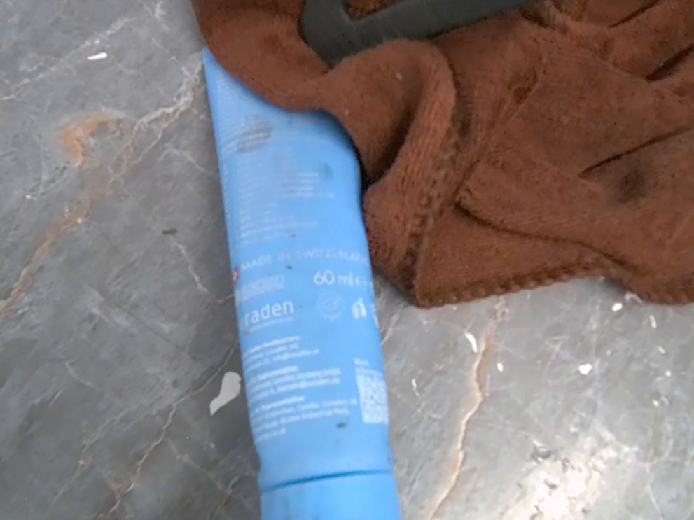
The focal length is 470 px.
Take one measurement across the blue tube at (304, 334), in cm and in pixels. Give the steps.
Real span ≈ 3.0 cm
Edges: (240, 342), (377, 325)
Span in pixels = √((377 - 240)² + (342 - 325)²) = 138 px
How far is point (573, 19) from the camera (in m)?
0.148
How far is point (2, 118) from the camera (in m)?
0.139
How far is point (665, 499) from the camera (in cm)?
13.4
